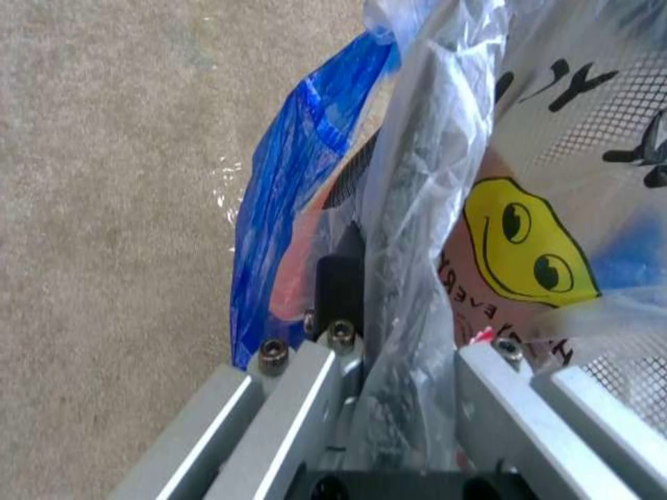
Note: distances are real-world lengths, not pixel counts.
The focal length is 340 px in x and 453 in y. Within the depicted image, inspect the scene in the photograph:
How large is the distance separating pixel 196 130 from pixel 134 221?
0.128m

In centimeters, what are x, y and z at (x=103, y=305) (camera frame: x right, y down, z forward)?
(-25.1, 4.6, 36.9)

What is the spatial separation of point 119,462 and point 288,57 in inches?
19.19

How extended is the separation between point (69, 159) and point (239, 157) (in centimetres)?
19.9

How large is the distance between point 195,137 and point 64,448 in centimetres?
30.3

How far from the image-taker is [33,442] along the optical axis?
1.043 feet

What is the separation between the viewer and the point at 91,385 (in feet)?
1.131

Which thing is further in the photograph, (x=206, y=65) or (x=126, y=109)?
(x=206, y=65)

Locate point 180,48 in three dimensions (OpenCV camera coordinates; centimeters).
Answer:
(-22.7, -22.4, 50.4)

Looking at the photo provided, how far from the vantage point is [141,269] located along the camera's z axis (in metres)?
0.392

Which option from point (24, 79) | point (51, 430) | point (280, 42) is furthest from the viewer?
point (280, 42)

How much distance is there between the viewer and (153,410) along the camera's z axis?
35.7cm

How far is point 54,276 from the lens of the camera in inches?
14.22

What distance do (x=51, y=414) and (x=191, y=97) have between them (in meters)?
0.332

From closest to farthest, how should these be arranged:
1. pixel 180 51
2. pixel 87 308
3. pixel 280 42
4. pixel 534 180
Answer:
pixel 534 180
pixel 87 308
pixel 180 51
pixel 280 42

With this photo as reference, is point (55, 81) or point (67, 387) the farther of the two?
point (55, 81)

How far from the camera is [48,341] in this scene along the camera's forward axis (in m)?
0.344

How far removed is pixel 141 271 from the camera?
391 mm

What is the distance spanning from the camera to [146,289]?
1.270 feet

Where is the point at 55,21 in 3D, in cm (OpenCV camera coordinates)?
(-37.1, -22.8, 45.0)

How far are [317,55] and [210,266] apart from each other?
1.135ft

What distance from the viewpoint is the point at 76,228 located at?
38.2 centimetres

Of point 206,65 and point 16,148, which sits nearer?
point 16,148
